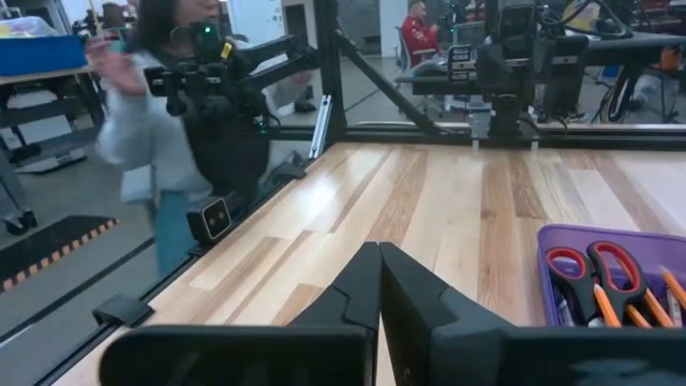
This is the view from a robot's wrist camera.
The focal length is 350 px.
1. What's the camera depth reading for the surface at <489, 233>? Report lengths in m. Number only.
0.424
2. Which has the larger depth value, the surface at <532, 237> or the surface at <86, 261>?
surface at <86, 261>
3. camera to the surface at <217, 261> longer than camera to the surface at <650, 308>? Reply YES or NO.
YES.
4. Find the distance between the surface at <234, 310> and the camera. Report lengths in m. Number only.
0.340
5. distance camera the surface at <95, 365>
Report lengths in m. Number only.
0.292
